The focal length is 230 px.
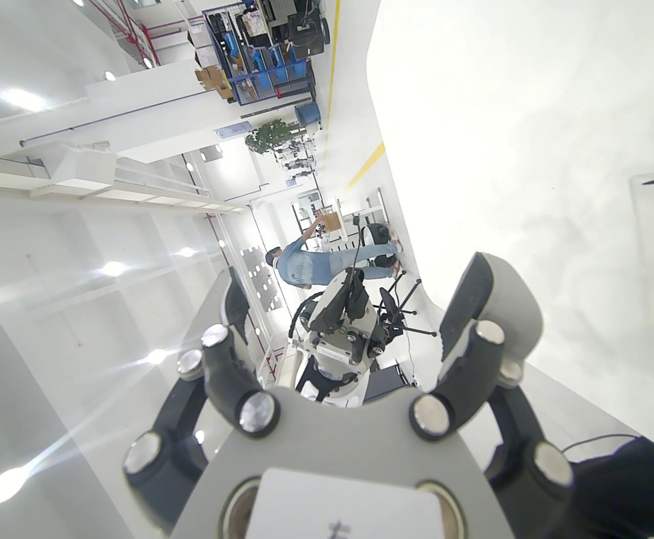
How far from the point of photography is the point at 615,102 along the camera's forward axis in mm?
149

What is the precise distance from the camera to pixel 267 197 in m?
6.700

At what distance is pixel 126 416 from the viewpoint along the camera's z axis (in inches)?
133.94

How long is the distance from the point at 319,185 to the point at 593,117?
6.829m

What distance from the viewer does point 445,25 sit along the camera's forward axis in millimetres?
264

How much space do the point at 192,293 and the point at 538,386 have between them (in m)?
6.085

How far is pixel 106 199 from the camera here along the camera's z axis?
4.373 metres

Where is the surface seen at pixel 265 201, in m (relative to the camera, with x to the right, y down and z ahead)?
(-2.388, -1.501, 6.723)

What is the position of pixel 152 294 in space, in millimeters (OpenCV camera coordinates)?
(-3700, 814, 4327)

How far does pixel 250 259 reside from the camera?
6.776 m

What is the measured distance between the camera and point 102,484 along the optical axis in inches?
115.82

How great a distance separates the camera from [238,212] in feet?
22.278

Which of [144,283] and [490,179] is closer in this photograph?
[490,179]

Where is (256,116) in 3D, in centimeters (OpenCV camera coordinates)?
(-176.0, -263.8, 441.8)

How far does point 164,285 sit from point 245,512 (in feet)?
19.293

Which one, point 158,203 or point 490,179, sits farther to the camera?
point 158,203

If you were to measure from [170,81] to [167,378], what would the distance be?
5.299m

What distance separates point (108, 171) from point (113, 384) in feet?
11.527

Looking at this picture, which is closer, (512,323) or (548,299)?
(512,323)

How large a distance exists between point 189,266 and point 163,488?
21.312 feet

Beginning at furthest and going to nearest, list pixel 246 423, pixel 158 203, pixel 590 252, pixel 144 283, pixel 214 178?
1. pixel 214 178
2. pixel 158 203
3. pixel 144 283
4. pixel 590 252
5. pixel 246 423

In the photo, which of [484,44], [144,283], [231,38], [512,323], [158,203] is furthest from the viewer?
[158,203]

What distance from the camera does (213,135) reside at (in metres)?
4.499
